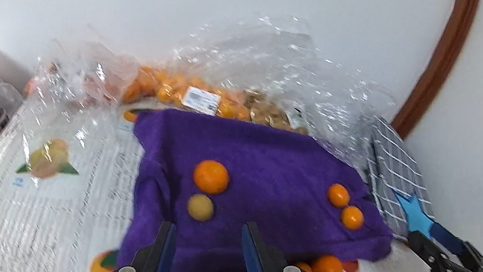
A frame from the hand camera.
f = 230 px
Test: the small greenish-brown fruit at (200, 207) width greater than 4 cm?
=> no
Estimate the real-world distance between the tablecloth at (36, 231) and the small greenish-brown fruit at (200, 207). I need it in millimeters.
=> 176
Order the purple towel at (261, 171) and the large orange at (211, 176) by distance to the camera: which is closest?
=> large orange
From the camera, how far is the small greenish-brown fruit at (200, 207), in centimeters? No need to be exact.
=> 23
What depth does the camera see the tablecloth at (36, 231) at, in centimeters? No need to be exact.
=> 18
